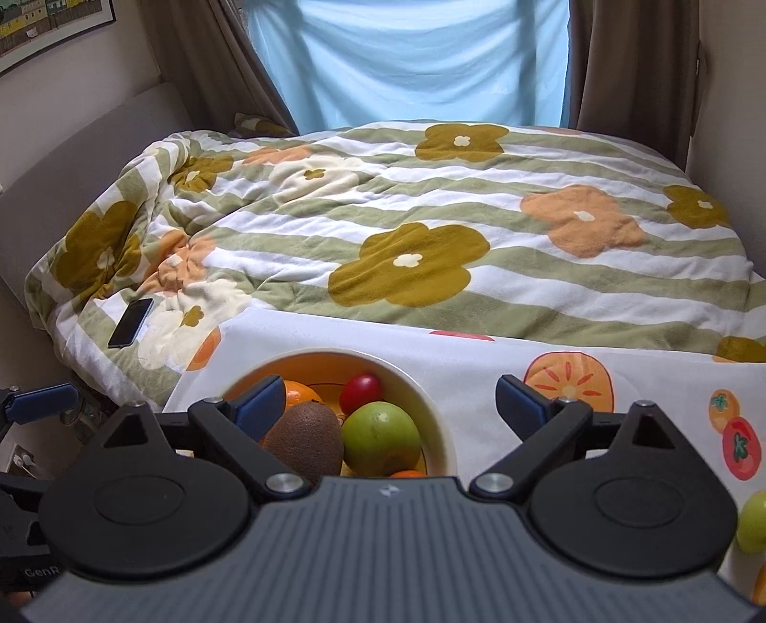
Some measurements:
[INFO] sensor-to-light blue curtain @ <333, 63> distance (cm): 125
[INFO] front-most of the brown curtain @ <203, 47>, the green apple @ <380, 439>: green apple
